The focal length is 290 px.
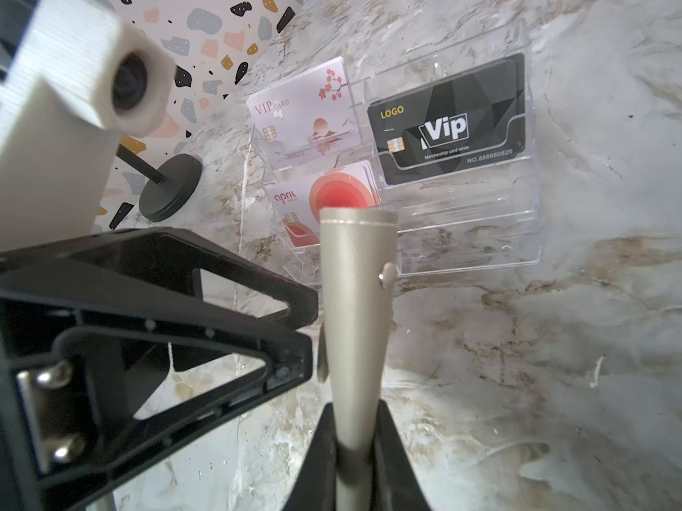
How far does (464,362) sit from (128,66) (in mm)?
217

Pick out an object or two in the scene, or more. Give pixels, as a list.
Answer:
- clear plastic tray (475, 230)

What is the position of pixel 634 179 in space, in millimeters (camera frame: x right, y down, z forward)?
(202, -49, 186)

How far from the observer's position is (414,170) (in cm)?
20.5

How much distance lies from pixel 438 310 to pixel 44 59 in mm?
218

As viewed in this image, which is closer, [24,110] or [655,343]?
[24,110]

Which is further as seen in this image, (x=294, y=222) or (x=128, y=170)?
(x=128, y=170)

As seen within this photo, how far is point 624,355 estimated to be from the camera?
153 mm

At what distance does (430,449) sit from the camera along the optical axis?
176mm

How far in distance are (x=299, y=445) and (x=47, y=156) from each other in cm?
20.9

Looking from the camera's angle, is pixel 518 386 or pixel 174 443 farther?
pixel 518 386

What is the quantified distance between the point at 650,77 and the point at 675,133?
0.055 meters

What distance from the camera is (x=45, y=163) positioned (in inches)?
3.75

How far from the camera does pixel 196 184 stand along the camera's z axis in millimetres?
447

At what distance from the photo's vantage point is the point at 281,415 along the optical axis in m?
0.230

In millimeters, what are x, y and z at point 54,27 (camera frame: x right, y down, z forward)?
(-78, -58, 82)

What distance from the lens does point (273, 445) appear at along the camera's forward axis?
0.731ft

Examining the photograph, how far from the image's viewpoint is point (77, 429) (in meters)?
0.089
